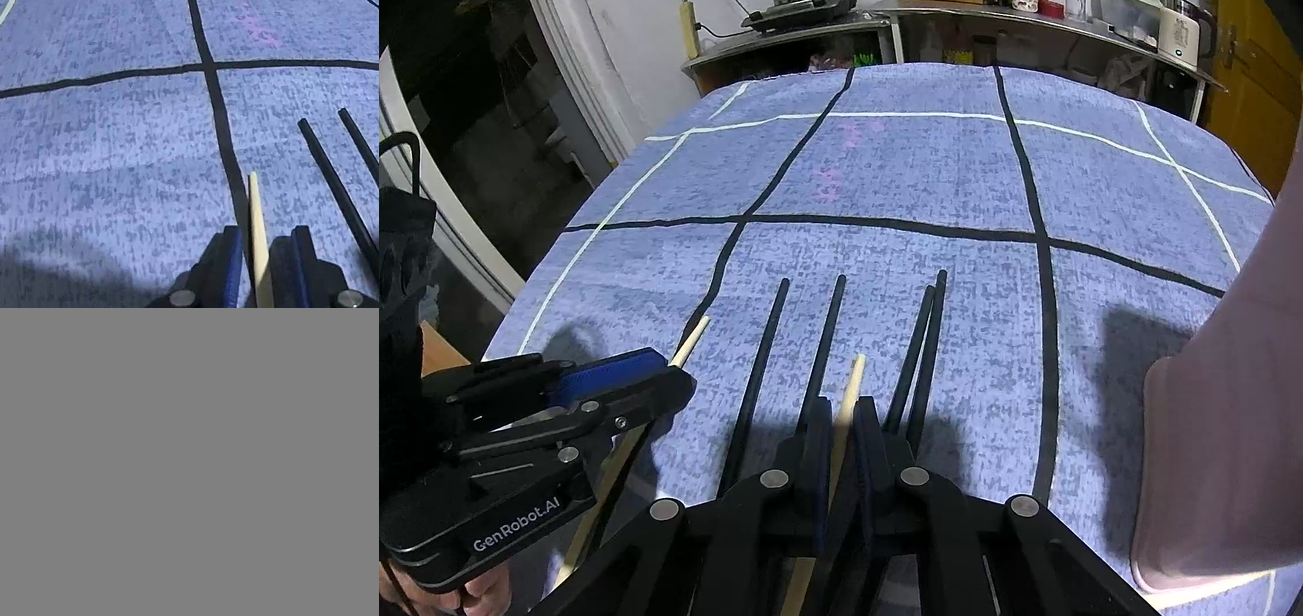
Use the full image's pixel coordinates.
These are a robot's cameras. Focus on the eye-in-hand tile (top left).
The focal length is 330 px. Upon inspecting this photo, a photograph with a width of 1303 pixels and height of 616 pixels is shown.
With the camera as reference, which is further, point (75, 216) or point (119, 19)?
point (119, 19)

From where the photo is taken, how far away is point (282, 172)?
14.3 cm

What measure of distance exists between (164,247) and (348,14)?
224 mm

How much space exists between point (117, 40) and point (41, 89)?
5.7cm

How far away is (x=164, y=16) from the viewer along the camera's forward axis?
0.211m

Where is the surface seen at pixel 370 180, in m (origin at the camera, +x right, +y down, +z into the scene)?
(0.087, 0.013, 0.140)

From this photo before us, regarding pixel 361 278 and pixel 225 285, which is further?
pixel 361 278

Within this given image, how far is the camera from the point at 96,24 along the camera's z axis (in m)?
0.207

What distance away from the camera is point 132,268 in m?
0.119

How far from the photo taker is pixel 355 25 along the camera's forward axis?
0.700 ft

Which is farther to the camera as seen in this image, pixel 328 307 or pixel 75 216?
pixel 75 216

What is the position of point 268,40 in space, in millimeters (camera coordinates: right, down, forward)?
(49, -74, 197)

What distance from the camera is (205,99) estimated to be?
16.6 centimetres

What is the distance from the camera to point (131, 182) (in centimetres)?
14.0

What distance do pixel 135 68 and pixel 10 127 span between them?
7.8 centimetres

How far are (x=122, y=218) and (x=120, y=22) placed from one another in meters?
0.140

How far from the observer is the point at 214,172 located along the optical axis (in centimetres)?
14.3
